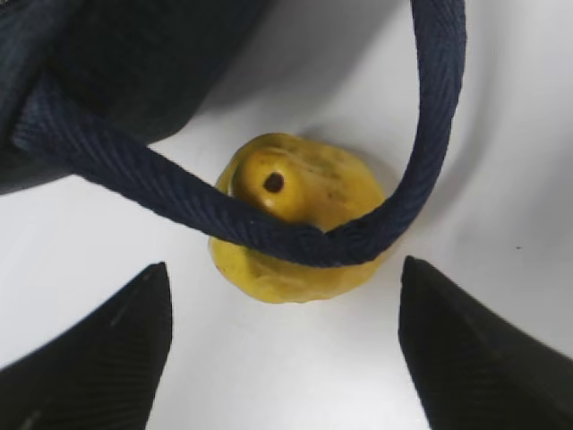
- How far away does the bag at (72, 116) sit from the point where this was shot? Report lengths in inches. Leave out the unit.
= 3.9
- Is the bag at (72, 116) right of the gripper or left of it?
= left
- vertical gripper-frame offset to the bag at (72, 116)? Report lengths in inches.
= up 1.9
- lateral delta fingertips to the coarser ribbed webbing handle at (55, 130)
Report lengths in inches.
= left 2.0
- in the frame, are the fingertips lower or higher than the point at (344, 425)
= higher
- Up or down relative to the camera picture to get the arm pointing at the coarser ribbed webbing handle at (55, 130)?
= up
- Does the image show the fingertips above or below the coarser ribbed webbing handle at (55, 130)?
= below
